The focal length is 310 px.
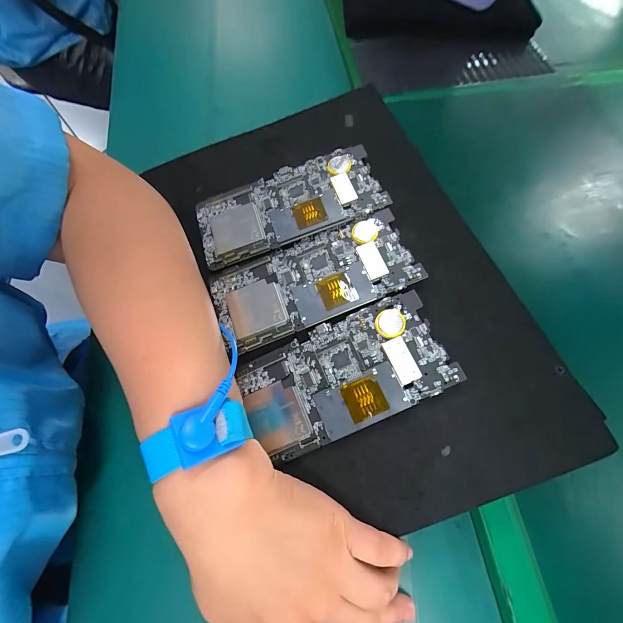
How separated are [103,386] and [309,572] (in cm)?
20.1

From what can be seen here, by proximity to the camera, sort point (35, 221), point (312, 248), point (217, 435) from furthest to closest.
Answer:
1. point (312, 248)
2. point (35, 221)
3. point (217, 435)

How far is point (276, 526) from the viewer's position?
16.2 centimetres

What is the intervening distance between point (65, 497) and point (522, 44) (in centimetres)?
63.9

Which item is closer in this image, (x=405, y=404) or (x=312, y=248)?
(x=405, y=404)

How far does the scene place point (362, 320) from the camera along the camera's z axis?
0.221m

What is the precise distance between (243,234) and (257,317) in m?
0.070

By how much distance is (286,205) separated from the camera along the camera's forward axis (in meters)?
0.257

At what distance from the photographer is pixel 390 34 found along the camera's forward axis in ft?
1.185

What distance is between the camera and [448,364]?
20.1 centimetres

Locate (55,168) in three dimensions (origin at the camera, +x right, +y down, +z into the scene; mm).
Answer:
(-145, -81, 175)

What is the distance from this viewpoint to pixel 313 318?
224mm

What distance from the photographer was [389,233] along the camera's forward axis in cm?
23.7

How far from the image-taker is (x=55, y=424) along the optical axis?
188mm

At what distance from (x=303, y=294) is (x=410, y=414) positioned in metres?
0.112

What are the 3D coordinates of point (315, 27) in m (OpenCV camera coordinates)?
(0.006, -0.419, 0.454)

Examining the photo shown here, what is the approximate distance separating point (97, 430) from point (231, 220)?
20.1 centimetres

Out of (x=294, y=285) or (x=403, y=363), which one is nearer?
(x=403, y=363)

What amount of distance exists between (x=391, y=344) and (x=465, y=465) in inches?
3.41

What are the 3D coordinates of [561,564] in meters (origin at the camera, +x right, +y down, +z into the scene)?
(0.422, 0.426, 0.518)

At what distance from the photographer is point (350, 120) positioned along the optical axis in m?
0.274

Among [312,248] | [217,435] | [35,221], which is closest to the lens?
[217,435]

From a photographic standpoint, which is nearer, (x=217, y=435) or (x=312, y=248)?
(x=217, y=435)
